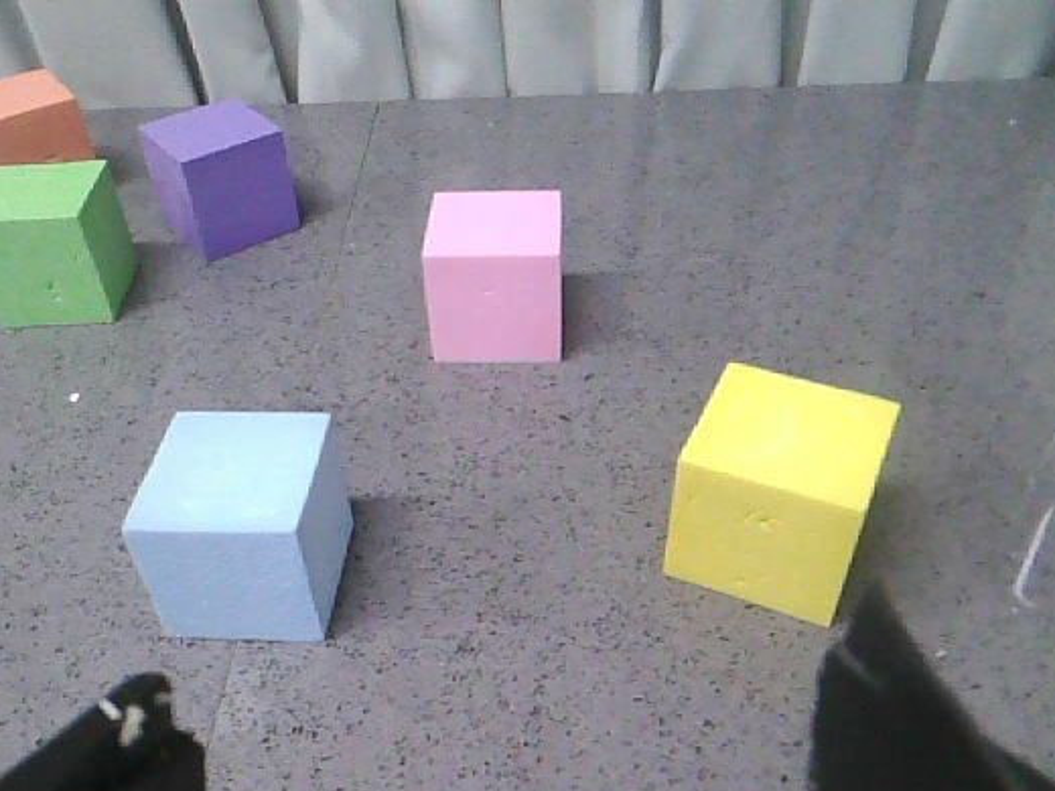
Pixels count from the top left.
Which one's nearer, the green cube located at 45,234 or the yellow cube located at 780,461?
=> Looks like the yellow cube.
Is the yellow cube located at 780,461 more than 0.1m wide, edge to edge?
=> nope
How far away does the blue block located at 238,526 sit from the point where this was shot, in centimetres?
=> Roughly 32.6cm.
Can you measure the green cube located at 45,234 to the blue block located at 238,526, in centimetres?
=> Best guess: 24.3cm.
